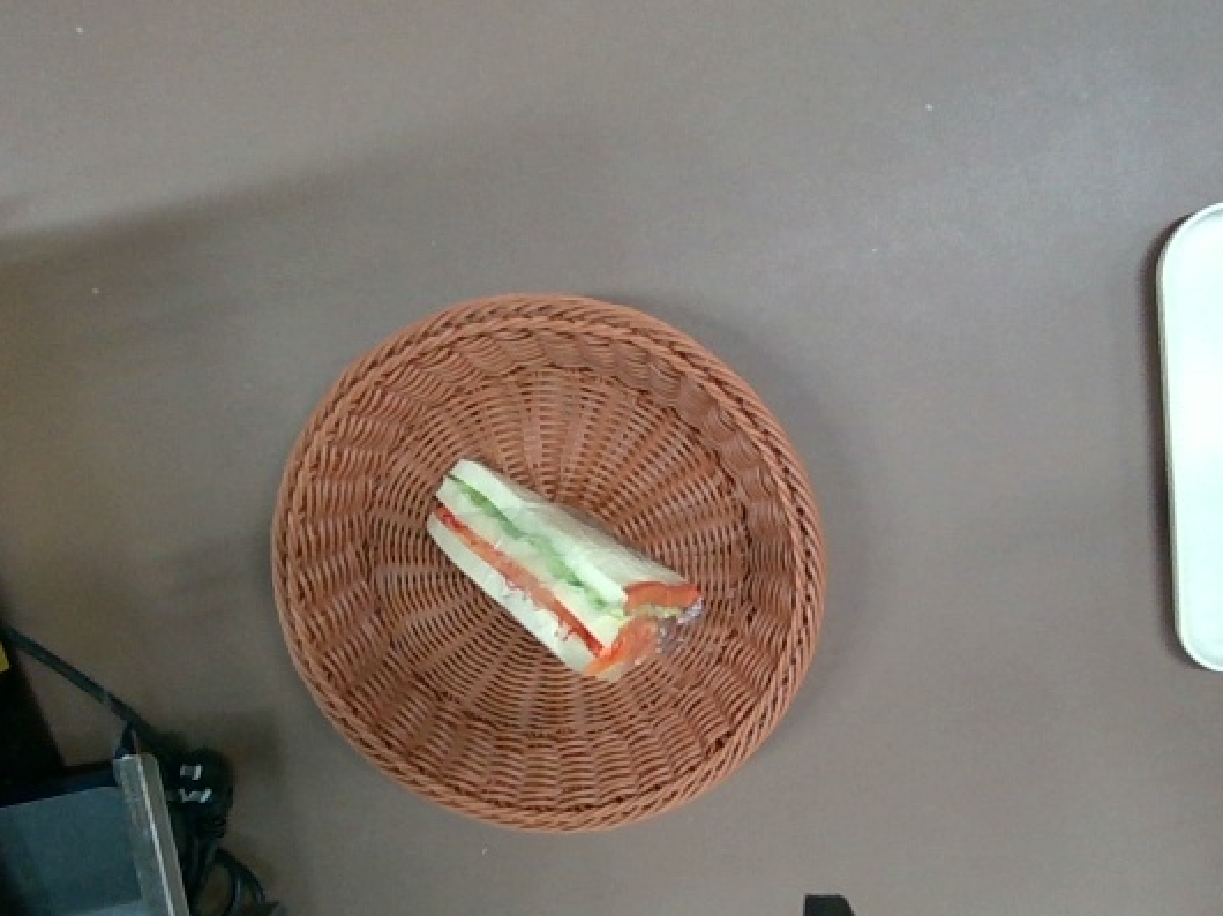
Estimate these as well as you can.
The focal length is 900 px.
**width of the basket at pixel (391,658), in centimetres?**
29.0 centimetres.

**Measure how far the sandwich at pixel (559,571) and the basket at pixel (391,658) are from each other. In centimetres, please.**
16.1 centimetres.

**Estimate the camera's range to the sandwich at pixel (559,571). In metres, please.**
0.422 metres.

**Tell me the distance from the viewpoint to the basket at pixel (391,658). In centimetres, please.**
52.4 centimetres.

